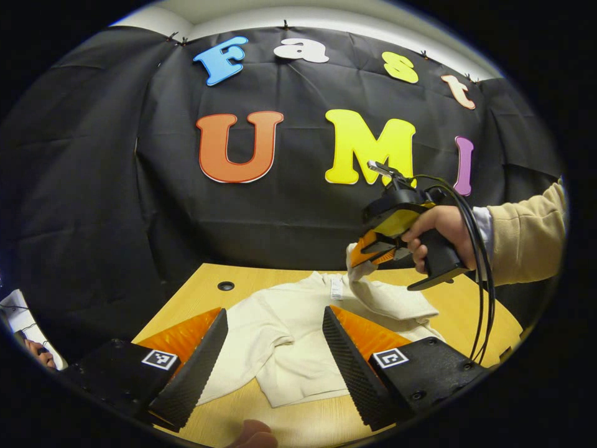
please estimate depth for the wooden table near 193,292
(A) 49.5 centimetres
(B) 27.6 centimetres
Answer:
(A)
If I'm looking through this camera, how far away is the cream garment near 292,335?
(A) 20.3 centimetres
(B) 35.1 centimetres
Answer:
(B)
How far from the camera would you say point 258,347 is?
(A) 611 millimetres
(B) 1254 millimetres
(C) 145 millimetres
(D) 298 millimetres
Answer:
(D)
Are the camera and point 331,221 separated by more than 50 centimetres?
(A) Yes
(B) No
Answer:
(A)
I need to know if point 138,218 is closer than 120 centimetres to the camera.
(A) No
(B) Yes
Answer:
(B)
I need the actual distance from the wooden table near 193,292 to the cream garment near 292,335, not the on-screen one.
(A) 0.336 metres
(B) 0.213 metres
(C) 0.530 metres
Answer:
(A)
